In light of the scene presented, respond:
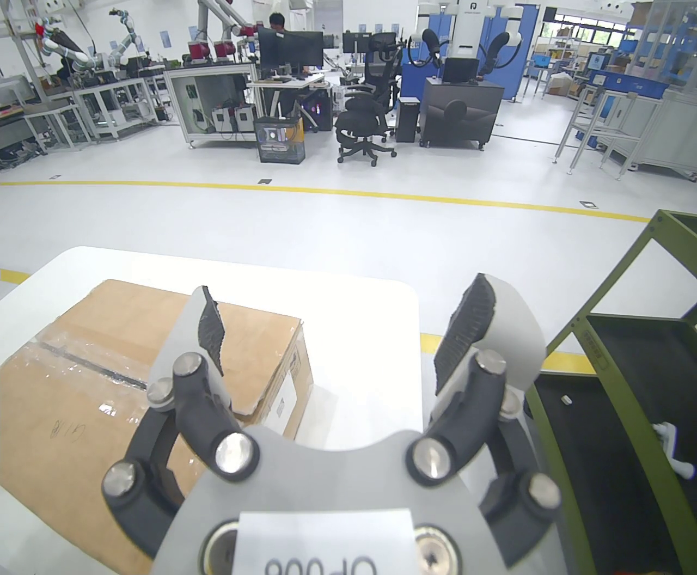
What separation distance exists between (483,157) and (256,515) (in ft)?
12.026

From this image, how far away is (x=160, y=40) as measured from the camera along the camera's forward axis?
172.00 inches

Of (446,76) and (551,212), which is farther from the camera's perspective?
(446,76)

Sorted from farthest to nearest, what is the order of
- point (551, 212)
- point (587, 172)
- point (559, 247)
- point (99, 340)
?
point (587, 172)
point (551, 212)
point (559, 247)
point (99, 340)

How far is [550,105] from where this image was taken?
16.537 ft

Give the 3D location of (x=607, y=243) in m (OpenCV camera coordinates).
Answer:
(1.916, -0.252, 1.702)

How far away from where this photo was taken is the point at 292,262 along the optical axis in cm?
161.6

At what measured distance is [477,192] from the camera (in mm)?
2283

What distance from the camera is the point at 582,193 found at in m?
2.297

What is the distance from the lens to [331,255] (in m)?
1.665

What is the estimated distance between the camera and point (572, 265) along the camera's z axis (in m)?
1.543

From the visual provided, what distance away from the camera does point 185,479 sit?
190 mm

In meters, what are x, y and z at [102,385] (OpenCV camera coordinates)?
(-0.234, 0.106, 0.250)

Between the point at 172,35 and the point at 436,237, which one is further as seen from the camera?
the point at 172,35

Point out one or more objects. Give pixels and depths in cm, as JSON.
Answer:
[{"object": "cart", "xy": [598, 354], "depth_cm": 61.5}]

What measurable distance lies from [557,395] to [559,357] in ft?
1.170

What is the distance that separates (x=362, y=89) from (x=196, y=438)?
327.3cm

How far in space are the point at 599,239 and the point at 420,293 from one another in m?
1.536
